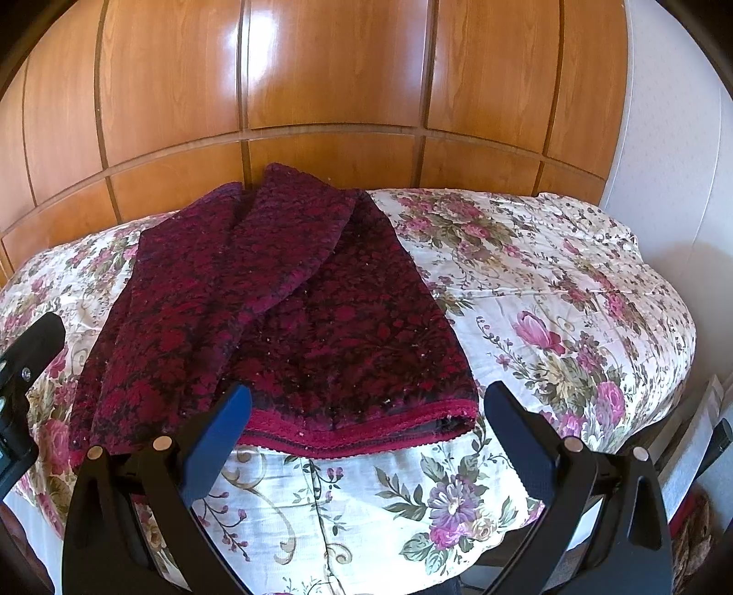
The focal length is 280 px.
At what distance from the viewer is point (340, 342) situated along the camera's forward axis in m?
0.230

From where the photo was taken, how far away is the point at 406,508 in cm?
15.2

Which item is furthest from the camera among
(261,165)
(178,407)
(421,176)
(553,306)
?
(421,176)

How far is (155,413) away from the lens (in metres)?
0.101

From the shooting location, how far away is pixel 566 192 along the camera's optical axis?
0.685m

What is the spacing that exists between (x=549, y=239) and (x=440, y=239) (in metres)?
0.266

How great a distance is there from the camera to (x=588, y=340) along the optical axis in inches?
10.54

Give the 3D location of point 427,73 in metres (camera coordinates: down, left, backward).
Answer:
(-0.502, -0.132, -0.442)

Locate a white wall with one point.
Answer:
(664,137)

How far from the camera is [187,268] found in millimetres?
233

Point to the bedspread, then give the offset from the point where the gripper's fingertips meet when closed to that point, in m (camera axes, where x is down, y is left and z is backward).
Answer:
(549, 298), offset (-0.048, -0.249, -0.197)

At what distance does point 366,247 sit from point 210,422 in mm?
296

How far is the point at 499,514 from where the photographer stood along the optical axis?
0.146 meters

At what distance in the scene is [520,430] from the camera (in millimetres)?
75

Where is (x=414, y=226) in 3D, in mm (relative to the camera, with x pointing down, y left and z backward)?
(-128, -77, -437)

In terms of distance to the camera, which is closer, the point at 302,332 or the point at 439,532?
the point at 439,532

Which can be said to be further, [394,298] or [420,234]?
[420,234]

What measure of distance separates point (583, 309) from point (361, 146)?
1.737ft

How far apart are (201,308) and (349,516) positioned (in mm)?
173
